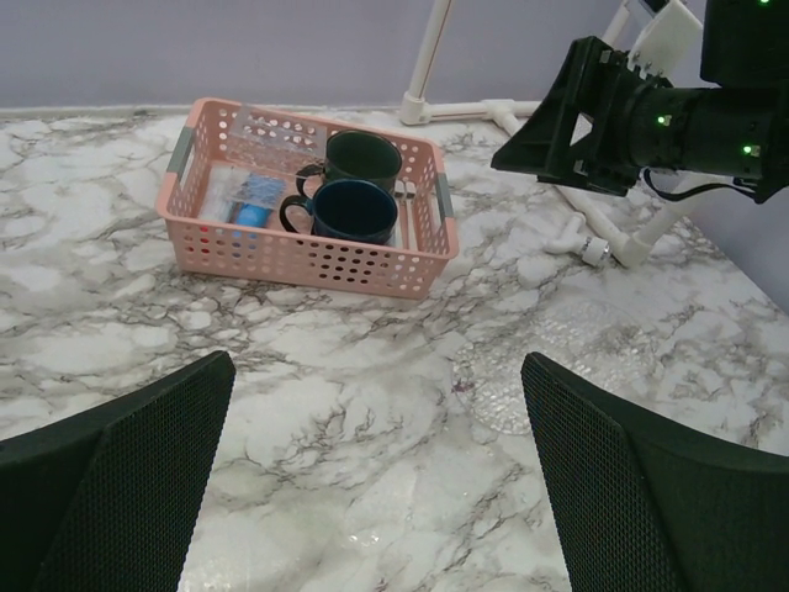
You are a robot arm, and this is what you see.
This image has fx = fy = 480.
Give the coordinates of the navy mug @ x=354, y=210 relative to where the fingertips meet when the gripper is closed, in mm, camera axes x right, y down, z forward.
(-42, -121, 390)

